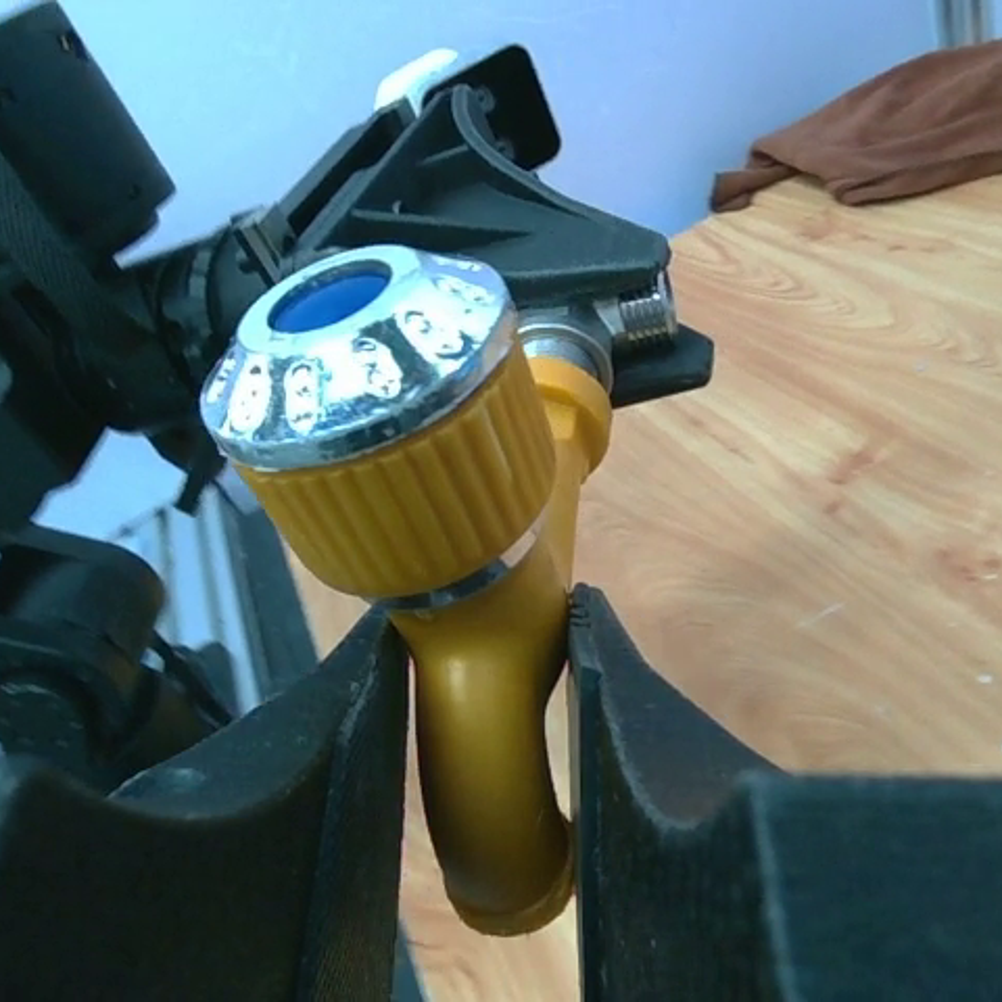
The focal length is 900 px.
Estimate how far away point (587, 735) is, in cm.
9.4
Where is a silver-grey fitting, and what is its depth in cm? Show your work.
Pixel: (376, 335)
Endpoints: (200, 403), (509, 300)
Apparent size = √((509 − 200)² + (403 − 300)²) = 326 px
Actual size ≈ 3.8 cm
Depth = focal length × actual size ÷ apparent size = 900 × 3.8 ÷ 326 = 10.5 cm
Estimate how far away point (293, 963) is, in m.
0.065
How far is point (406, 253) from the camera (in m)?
0.112
